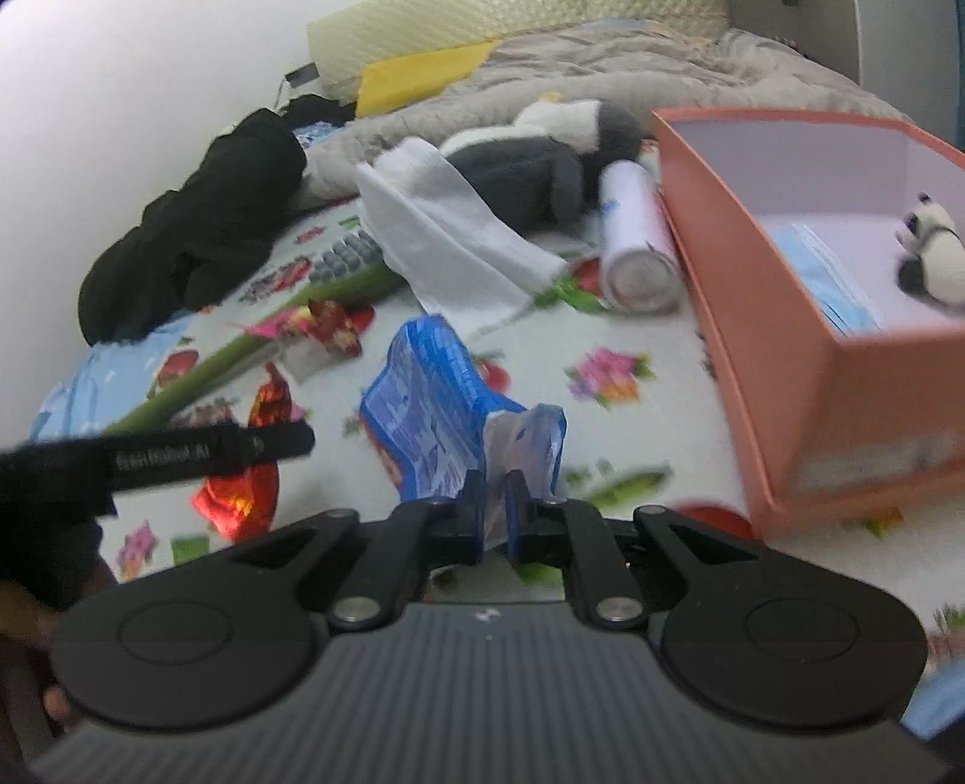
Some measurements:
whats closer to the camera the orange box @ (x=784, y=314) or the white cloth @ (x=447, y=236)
the orange box
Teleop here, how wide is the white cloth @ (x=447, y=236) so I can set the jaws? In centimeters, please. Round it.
approximately 10 cm
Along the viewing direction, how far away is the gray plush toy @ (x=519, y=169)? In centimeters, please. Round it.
approximately 38 cm
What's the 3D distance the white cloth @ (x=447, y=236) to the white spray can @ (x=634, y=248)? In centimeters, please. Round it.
approximately 15 cm
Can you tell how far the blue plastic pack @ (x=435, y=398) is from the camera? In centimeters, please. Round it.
approximately 18 cm
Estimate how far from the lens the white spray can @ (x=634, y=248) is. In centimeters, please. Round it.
approximately 29 cm
